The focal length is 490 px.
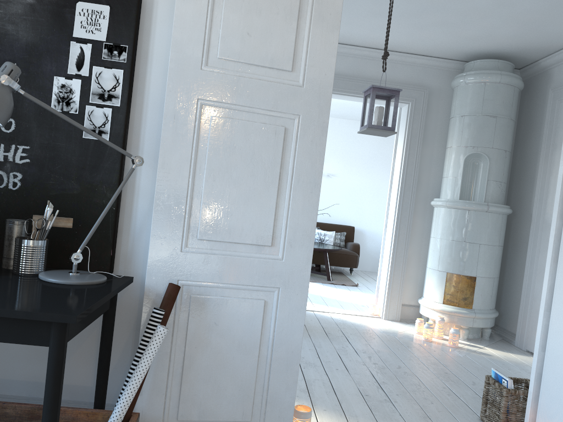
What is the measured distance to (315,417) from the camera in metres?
2.61

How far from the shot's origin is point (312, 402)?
2.82 m

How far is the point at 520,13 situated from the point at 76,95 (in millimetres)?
3466

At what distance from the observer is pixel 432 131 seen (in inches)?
206

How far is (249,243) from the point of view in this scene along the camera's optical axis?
1985 mm

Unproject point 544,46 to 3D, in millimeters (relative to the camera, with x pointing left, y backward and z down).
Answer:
(-2401, -4458, -1583)

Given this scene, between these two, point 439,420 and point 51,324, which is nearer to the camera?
point 51,324

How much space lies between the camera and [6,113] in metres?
1.54

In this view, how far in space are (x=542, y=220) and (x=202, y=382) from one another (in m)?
3.82

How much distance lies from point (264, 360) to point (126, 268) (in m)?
0.70

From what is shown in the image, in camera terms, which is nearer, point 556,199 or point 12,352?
point 12,352

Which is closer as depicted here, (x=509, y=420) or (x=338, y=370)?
(x=509, y=420)

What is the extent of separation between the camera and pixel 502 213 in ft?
15.4

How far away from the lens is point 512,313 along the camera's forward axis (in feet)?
16.3

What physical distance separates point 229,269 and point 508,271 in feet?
13.4

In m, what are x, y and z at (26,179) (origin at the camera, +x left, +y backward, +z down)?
(1.03, -1.97, -0.16)

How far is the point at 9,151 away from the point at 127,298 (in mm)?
759

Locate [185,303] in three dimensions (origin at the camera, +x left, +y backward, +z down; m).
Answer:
(0.38, -1.95, 0.33)

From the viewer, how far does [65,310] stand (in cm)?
134

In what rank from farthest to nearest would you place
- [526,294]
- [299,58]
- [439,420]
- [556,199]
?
1. [526,294]
2. [439,420]
3. [556,199]
4. [299,58]

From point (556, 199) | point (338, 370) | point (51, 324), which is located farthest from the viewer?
point (338, 370)

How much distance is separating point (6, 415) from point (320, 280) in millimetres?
5905

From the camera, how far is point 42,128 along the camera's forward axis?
1.97 m
